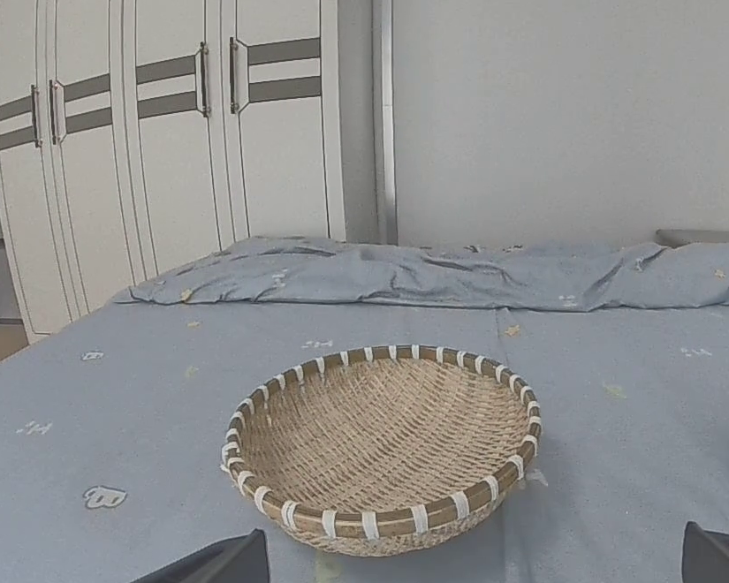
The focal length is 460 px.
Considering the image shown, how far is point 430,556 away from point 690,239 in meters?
1.643

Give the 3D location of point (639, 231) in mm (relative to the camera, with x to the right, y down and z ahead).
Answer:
(1152, -270, 1706)

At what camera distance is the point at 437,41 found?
5.605 ft

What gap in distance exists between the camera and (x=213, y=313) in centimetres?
95.7

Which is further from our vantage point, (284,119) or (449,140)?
(449,140)

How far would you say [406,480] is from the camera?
1.324 feet

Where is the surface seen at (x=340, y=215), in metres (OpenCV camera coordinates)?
(-0.079, -0.243, 1.468)

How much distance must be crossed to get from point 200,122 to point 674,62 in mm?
1833

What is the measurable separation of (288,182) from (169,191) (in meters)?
0.446

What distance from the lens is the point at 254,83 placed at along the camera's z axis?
1404 millimetres

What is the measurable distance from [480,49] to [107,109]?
4.646ft

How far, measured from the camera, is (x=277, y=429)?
0.456 metres

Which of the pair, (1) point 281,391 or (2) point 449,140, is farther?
(2) point 449,140

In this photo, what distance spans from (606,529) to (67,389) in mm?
742

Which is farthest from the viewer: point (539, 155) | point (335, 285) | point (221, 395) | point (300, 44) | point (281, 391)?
point (539, 155)

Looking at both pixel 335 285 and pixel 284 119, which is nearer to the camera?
pixel 335 285

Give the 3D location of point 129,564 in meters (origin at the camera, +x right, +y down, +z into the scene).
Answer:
(-0.204, 0.217, 0.332)

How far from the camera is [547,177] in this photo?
5.754 ft

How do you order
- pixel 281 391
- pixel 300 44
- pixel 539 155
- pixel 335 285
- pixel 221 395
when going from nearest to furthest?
pixel 281 391 < pixel 221 395 < pixel 335 285 < pixel 300 44 < pixel 539 155

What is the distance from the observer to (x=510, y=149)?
1.762 metres

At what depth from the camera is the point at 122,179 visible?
1.597 metres

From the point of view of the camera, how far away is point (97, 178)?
1619 millimetres

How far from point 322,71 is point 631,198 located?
1315 mm
